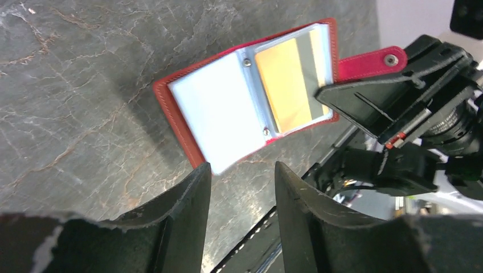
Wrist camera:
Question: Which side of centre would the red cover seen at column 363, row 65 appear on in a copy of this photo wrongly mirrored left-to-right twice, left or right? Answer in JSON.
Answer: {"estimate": "right"}

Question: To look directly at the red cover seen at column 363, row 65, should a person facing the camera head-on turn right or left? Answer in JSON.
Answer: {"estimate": "left"}

